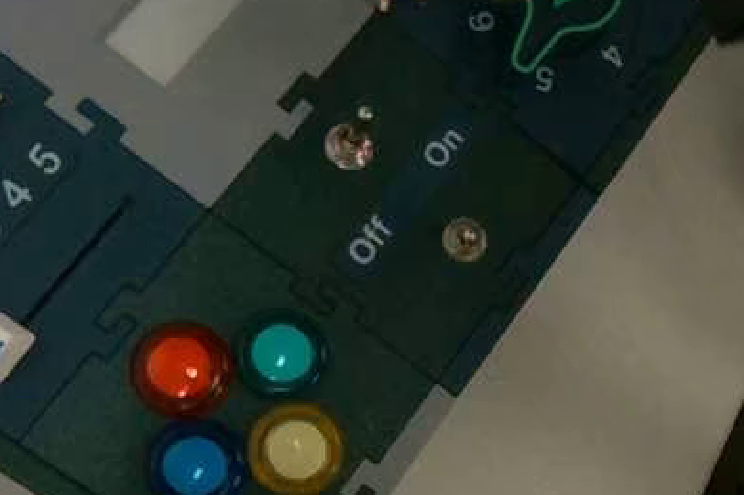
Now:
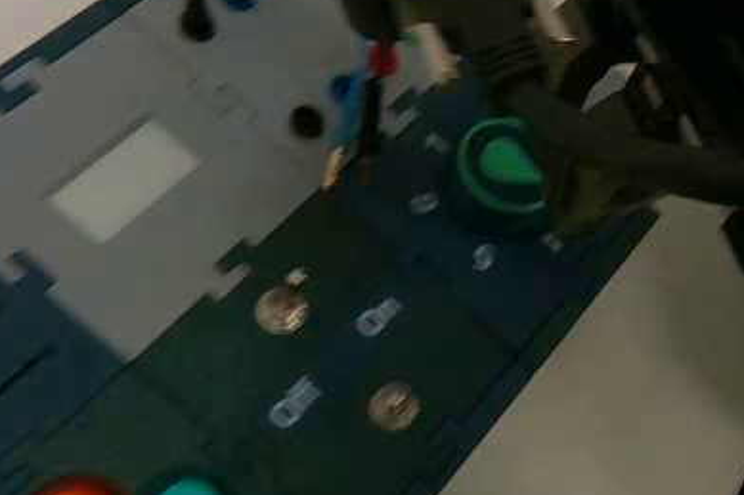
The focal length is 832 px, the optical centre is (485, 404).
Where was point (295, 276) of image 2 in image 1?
[363, 109]
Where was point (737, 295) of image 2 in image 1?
out of view
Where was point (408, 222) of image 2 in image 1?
[465, 45]
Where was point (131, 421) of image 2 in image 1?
[217, 267]
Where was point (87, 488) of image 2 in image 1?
[186, 335]
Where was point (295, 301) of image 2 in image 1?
[361, 136]
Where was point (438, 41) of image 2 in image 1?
moved
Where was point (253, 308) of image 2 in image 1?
[321, 146]
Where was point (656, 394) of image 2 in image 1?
[708, 209]
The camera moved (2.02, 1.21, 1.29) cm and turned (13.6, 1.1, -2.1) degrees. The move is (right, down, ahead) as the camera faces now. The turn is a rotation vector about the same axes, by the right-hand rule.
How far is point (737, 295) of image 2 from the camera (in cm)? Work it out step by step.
Same point in image 1: out of view, so can't triangulate
Depth ≈ 47.2 cm
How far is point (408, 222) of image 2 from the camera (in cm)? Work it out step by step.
Same point in image 1: (465, 45)
Lens distortion: small
With the camera's turn undone = (465, 45) rotated by (-13.6, -1.1, 2.1) degrees = (460, 260)
Parallax in x = 460 − 408 = 52 px
Pixels from centre = 460 − 485 = -25 px
Depth = (focal length × move right − pixels from centre × move ahead) ÷ parallax = (832 × 2.02 − (-25) × 1.29) ÷ 52 = (1680.64 − (-32.25)) ÷ 52 = 1712.89 ÷ 52 = 32.9 cm
